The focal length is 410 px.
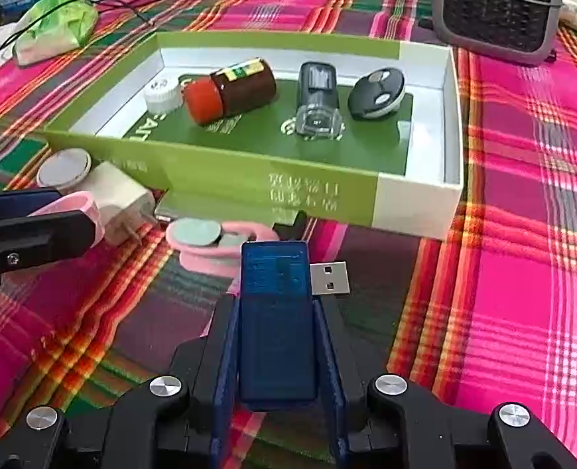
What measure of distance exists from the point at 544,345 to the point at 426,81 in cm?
20.3

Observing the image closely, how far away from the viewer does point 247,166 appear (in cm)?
18.7

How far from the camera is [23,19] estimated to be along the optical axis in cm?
47.8

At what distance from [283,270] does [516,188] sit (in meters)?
0.159

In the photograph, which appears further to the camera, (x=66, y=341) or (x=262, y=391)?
(x=66, y=341)

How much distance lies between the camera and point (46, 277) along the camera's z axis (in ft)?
0.623

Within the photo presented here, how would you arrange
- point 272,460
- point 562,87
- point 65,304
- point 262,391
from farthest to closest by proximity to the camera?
point 562,87 → point 65,304 → point 272,460 → point 262,391

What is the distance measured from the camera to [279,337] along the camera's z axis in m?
0.114

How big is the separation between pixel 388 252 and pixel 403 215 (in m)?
0.019

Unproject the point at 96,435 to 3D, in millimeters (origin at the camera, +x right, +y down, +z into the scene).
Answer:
(-38, 41, 68)

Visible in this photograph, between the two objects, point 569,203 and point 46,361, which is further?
point 569,203

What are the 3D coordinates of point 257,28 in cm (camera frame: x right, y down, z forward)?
(-3.0, -20.6, 37.2)

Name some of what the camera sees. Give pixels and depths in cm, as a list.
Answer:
- blue USB reader (276, 323): 11.6 cm
- table (574, 290): 16.2 cm
- green box (420, 194): 17.0 cm

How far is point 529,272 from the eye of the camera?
0.172 metres

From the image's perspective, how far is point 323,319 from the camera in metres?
0.108

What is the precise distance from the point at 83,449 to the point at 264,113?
0.236 metres

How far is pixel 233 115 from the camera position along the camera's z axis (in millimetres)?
258

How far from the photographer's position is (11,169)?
0.839ft
